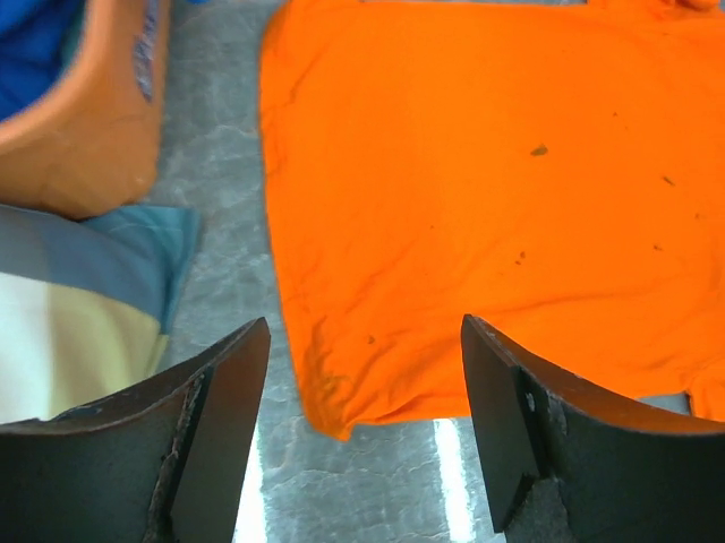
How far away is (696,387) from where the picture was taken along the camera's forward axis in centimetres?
41.7

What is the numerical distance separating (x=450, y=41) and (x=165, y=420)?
0.49 m

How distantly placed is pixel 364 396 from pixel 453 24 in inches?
15.50

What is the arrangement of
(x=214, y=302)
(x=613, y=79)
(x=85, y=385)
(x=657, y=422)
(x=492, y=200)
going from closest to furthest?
(x=657, y=422), (x=85, y=385), (x=214, y=302), (x=492, y=200), (x=613, y=79)

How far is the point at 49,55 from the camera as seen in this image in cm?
29.7

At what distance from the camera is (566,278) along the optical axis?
0.42 m

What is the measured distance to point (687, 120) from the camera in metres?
0.49

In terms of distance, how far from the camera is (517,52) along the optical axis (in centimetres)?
47.3

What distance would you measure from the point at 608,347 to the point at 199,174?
412 millimetres

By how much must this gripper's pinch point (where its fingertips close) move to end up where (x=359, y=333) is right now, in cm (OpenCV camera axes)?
(-0.6, 3.4, 23.9)

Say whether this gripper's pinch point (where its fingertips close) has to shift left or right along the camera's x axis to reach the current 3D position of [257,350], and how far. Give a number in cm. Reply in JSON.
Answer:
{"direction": "left", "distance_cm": 3.1}

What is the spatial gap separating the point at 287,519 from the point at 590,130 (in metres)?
0.47

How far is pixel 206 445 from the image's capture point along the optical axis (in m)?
0.09

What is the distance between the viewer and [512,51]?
473mm

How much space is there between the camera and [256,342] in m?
0.13

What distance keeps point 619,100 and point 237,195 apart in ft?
1.37

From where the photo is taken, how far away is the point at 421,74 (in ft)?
1.48

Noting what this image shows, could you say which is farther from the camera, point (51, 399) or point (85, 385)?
point (85, 385)

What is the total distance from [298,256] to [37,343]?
201 millimetres

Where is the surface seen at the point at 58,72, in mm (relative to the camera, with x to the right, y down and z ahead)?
(-224, -145, 316)

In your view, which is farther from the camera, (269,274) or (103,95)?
(269,274)

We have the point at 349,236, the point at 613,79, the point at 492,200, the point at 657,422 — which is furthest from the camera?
the point at 613,79

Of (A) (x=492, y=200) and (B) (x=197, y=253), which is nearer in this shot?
(B) (x=197, y=253)

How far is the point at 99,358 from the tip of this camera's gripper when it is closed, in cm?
21.4

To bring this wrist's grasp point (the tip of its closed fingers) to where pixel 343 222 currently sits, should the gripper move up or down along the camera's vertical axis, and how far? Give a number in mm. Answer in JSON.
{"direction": "up", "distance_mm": 65}

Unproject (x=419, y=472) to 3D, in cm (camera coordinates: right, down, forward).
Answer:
(4.3, 16.8, 37.2)

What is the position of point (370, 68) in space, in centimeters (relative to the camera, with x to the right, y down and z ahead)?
(0.2, -20.6, 44.4)
